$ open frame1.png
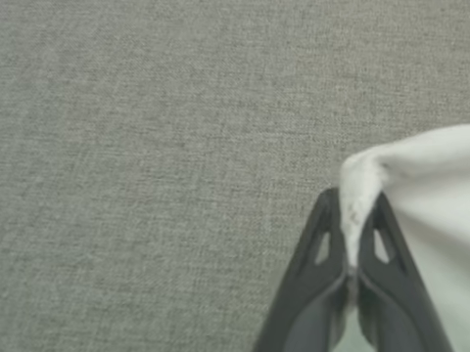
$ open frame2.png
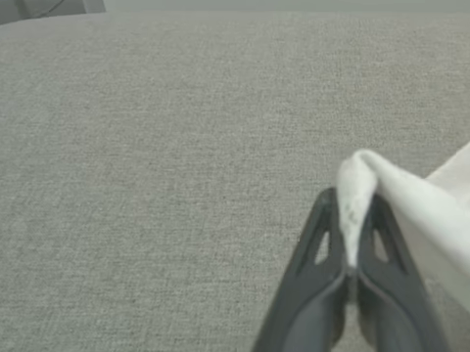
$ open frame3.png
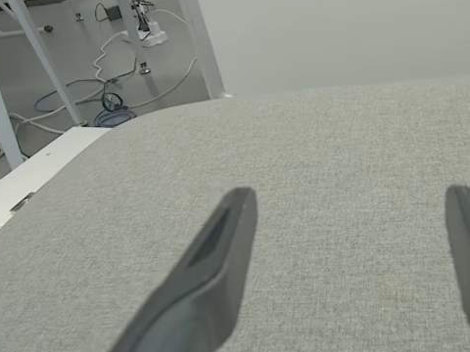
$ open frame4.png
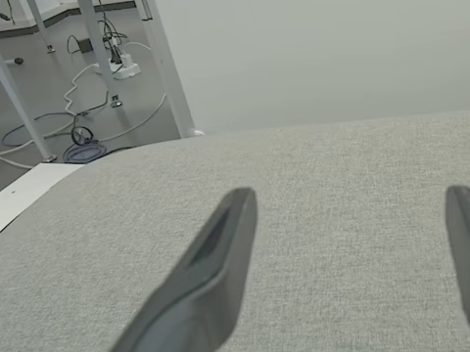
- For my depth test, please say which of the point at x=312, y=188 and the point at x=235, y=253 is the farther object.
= point at x=312, y=188
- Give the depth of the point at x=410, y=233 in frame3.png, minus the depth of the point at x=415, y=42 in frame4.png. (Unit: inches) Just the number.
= -14.1
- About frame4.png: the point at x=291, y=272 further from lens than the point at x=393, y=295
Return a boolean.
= True
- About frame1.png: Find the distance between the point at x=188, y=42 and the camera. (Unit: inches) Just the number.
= 7.9
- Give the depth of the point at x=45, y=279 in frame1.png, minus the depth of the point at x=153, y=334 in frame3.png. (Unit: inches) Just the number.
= 3.0
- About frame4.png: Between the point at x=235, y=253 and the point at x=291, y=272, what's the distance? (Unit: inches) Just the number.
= 8.1
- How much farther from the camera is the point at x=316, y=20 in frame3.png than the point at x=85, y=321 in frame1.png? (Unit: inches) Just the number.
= 20.5
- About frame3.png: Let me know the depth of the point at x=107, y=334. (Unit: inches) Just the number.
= 10.6
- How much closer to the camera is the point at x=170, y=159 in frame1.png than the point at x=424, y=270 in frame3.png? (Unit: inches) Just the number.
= 2.6
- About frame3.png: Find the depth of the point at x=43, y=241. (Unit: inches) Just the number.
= 14.6
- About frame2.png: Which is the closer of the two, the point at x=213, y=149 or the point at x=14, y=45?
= point at x=213, y=149
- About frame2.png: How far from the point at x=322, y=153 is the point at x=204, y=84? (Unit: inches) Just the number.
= 4.1
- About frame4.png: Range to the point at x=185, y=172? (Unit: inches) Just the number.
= 17.3
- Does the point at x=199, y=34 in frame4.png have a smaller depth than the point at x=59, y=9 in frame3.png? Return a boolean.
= True
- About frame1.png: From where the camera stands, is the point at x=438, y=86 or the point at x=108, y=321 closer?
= point at x=108, y=321
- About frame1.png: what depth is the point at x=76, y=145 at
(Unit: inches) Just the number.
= 6.9
